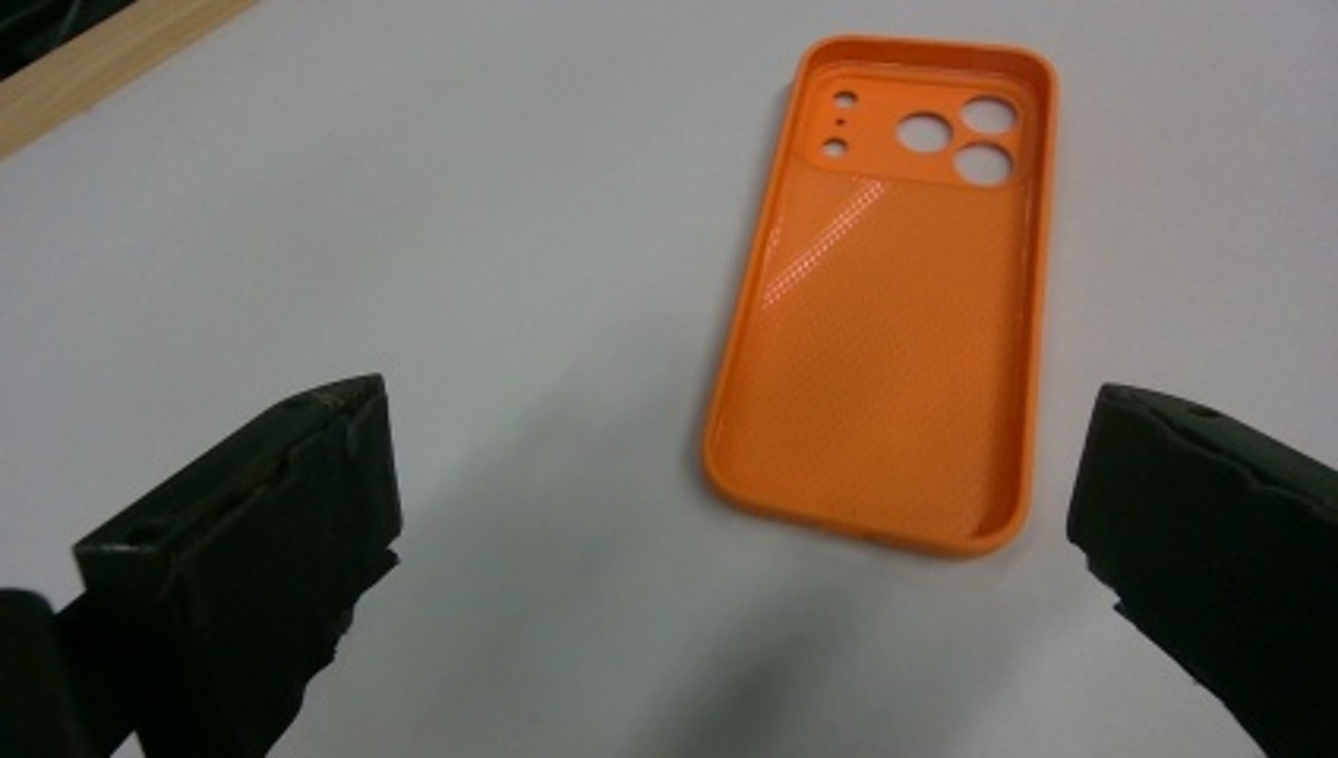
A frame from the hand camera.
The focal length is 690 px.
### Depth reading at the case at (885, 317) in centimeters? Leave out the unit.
18.4

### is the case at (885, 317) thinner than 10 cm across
yes

